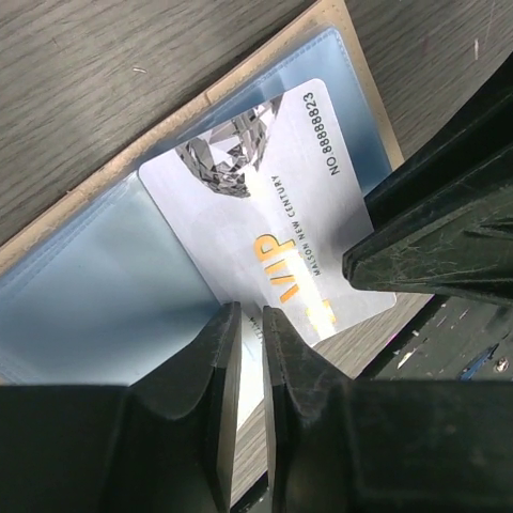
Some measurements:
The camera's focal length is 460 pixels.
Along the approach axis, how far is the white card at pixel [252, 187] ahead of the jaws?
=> 1.6 cm
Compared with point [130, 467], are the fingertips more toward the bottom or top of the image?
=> top
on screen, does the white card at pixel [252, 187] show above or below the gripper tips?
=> above
